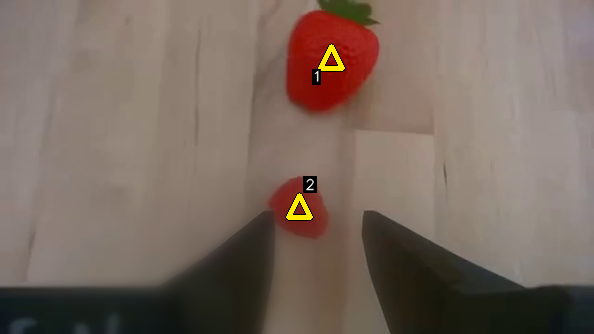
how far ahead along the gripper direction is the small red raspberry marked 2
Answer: Approximately 0.8 inches.
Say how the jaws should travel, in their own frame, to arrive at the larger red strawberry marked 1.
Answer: Right: 0.2 inches; up: 2.2 inches; forward: 1.4 inches.
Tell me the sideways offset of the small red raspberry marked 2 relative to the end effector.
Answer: Left: 0.4 inches.
